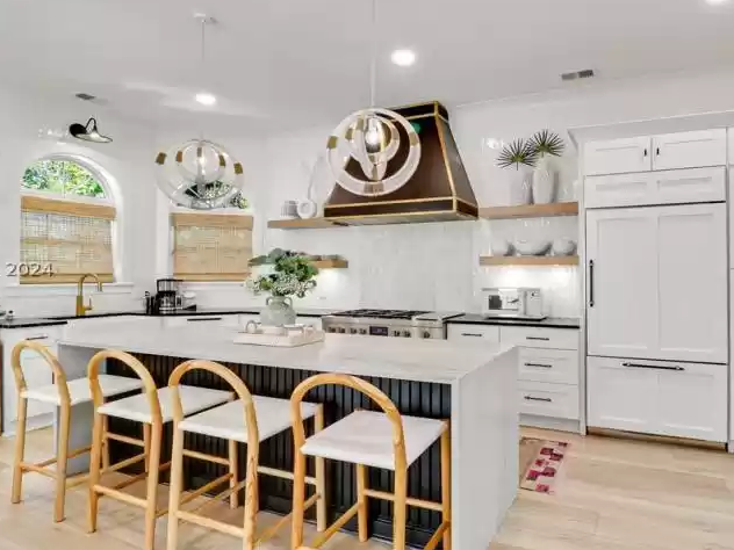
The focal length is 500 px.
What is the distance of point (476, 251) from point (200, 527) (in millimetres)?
3166

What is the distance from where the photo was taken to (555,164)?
14.0 feet

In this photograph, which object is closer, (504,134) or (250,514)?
(250,514)

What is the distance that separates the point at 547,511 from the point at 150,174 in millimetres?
5042

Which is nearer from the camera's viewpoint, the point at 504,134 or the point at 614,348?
the point at 614,348

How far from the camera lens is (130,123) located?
547 centimetres

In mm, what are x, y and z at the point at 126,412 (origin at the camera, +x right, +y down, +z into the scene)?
(-1100, 635, 2444)

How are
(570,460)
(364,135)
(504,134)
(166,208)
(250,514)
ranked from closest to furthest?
(250,514) < (364,135) < (570,460) < (504,134) < (166,208)

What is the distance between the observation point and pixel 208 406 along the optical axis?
2.54 m

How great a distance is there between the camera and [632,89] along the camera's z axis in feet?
12.8

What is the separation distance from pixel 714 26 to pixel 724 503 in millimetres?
2862

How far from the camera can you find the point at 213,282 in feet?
19.4

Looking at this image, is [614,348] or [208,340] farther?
[614,348]

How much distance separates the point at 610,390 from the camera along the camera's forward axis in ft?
11.7

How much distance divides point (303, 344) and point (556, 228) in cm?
268

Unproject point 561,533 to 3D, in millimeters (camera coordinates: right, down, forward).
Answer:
(936, 1240, 2317)

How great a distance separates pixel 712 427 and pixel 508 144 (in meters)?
2.82

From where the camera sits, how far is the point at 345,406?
2500 millimetres

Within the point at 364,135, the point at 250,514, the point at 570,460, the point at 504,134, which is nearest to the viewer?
the point at 250,514

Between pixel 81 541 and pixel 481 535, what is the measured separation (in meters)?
1.84

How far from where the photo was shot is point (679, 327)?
130 inches

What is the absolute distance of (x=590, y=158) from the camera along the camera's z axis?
363 centimetres

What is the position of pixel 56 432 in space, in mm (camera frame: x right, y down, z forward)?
(-1747, 893, 3051)
